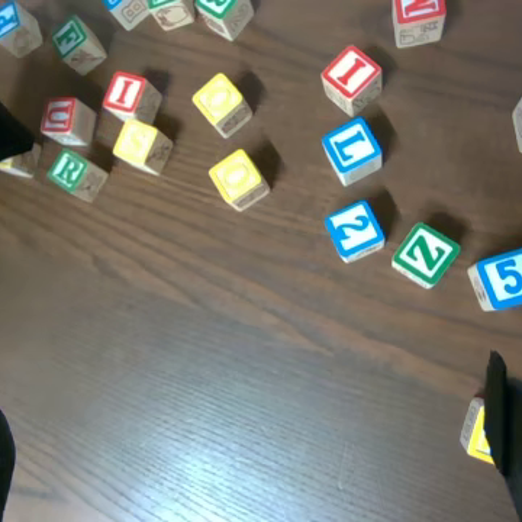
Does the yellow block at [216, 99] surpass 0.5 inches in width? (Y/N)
Y
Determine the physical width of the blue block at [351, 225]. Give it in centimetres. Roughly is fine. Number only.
3
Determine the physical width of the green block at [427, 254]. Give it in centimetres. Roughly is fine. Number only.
3
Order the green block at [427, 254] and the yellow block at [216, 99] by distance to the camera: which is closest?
green block
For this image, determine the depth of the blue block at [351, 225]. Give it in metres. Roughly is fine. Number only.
0.30
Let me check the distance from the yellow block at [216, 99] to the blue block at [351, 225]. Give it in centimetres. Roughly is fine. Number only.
14
